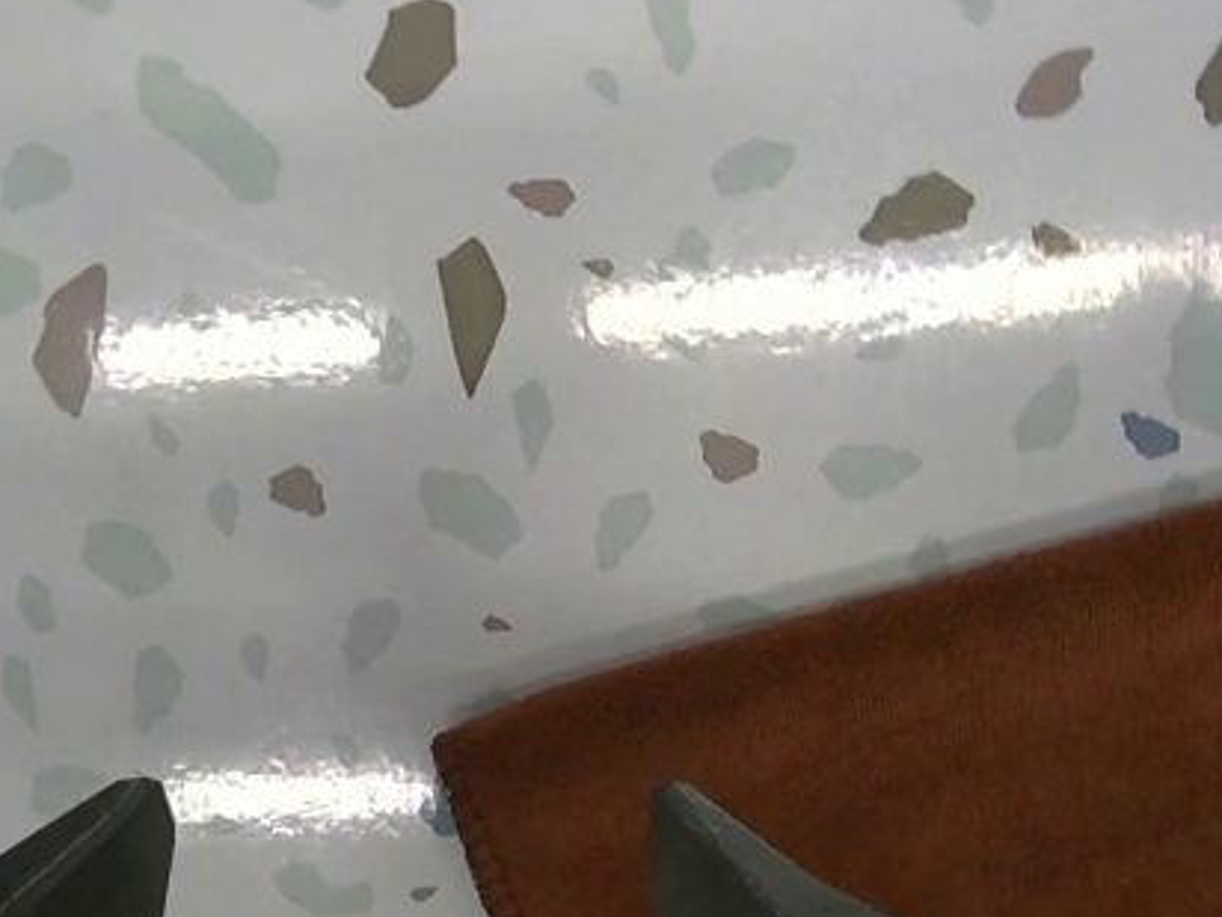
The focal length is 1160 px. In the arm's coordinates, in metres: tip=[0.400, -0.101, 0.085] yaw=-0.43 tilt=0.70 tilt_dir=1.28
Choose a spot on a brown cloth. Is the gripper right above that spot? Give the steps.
Brown cloth: at (1095, 758)
Where the gripper would land: (461, 684)
Error right in the image ≈ 0.116 m
Error up in the image ≈ -0.010 m
Image right, in the arm's axes = (cos(yaw), sin(yaw)) = (cos(-0.43), sin(-0.43)) = (0.909, -0.417)
Image up, in the arm's axes = (-sin(yaw), cos(yaw)) = (0.417, 0.909)
Move = error right × image right + error up × image up = 0.116 × (0.909, -0.417) + (-0.010) × (0.417, 0.909) = (0.101, -0.057) m
New position = tip + move = (0.400, -0.101) + (0.101, -0.057) = (0.501, -0.158) m
Length of the move = √(0.101² + (-0.057)²) = 0.116 m
Lined up (within 0.02 m)? 0.116 ≥ 0.02, so no
